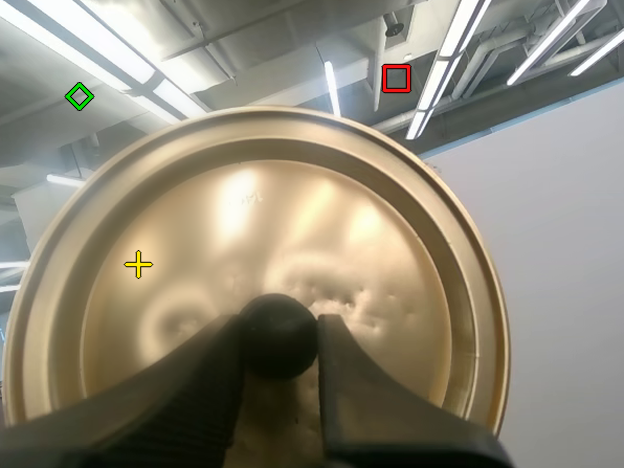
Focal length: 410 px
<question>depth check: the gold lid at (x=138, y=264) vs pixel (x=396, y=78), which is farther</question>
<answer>pixel (x=396, y=78)</answer>
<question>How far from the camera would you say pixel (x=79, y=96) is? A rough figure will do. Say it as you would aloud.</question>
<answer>two hundred twenty-seven centimetres</answer>
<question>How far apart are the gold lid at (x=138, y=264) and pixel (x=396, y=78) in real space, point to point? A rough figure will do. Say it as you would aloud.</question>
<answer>five hundred fourteen centimetres</answer>
